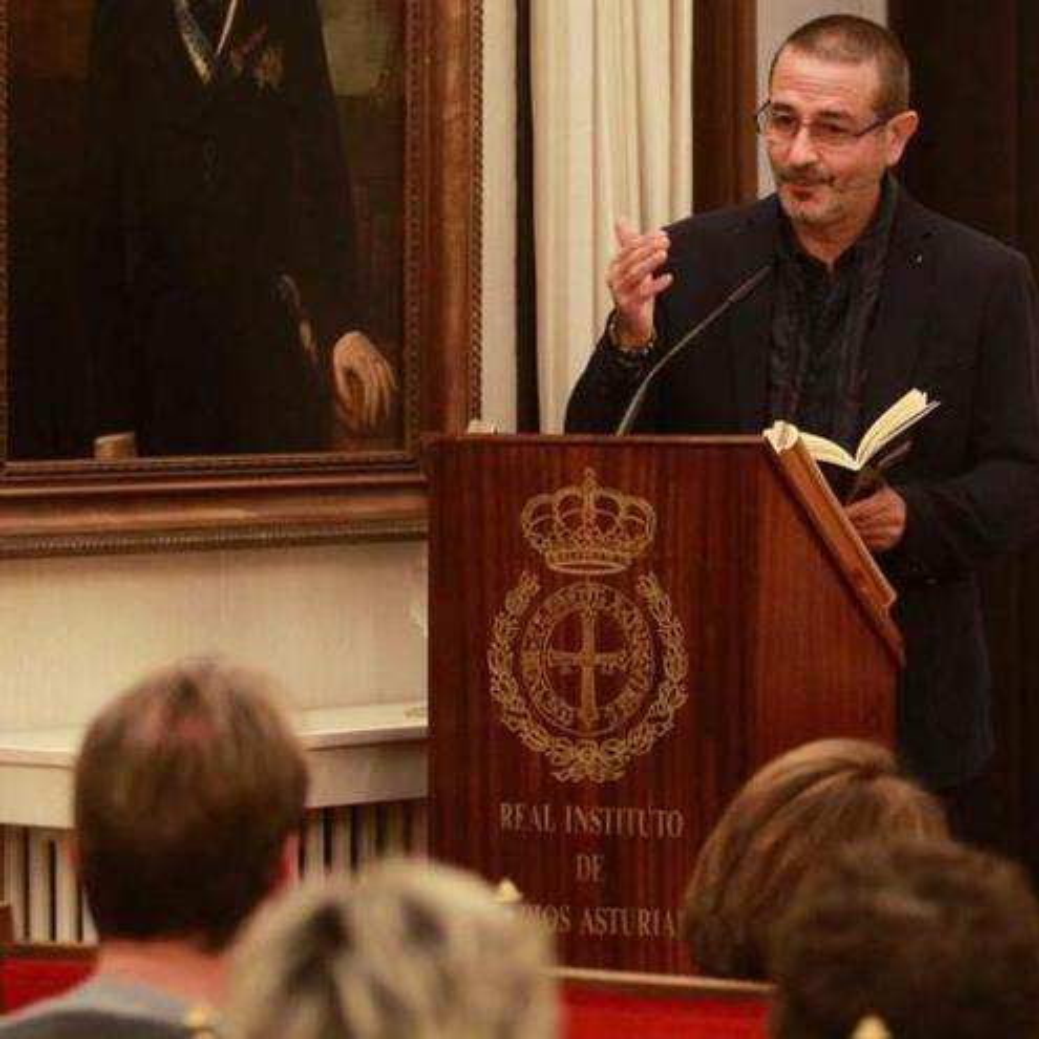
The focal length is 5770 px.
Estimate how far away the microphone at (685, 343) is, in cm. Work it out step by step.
Edges: (759, 268), (613, 434)
True size across the line of sight ≈ 32.9 cm
Size in the image = √((759 − 613)² + (434 − 268)²) = 221 px
Distance = focal length × true size ÷ size in the image = 5770 × 32.9 ÷ 221 = 859.0 cm
